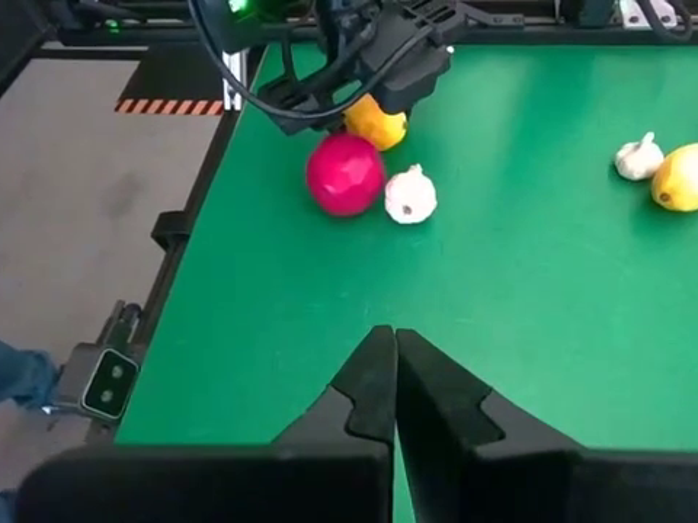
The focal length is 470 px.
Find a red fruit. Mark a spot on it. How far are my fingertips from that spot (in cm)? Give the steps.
Where the fingertips would meet: pixel (398, 344), depth ≈ 10.9 cm
Red fruit: pixel (343, 173), depth ≈ 37.9 cm
Ahead = object depth - fingertip depth = 37.9 - 10.9 = 27.0 cm
Right of the fingertips ≈ -1.8 cm
Down from the fingertips ≈ -9.2 cm
Distance = √(ahead² + right² + down²) = √(27.0² + (-1.8)² + (-9.2)²) = 28.6 cm
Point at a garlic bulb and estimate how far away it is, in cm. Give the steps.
Location: (412, 195)
Opposite edges: (385, 211), (434, 184)
Size in pixels = √((434 - 385)² + (211 - 184)²) = 56 px
Actual size ≈ 4.5 cm
Distance = focal length × actual size / size in pixels = 470 × 4.5 / 56 = 37.8 cm
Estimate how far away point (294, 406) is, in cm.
34.2
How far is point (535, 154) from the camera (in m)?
0.43
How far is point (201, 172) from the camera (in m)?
0.48
